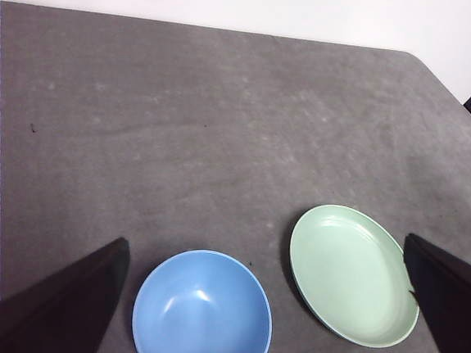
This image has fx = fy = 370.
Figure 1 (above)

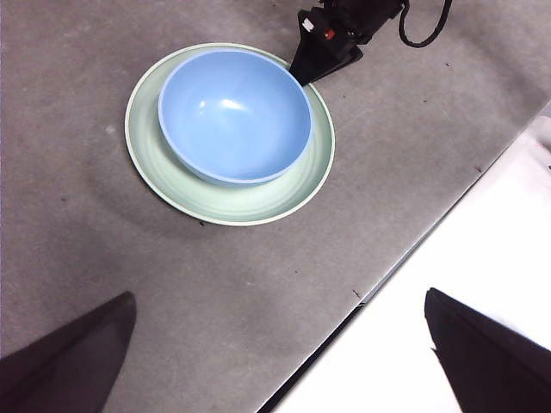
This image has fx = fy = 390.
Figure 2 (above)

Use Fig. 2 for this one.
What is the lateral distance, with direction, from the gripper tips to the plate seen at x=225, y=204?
Left by 2.1 inches

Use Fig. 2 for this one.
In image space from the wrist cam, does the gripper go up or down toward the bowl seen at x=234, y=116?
Up

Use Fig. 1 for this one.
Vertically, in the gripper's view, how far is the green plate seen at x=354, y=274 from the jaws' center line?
Down by 10.5 inches

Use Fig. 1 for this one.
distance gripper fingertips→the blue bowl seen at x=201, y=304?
12.9 inches

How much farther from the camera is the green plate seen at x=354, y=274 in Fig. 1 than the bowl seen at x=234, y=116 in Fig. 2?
4.3 inches

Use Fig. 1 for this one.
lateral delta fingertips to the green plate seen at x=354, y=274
Right by 4.7 inches

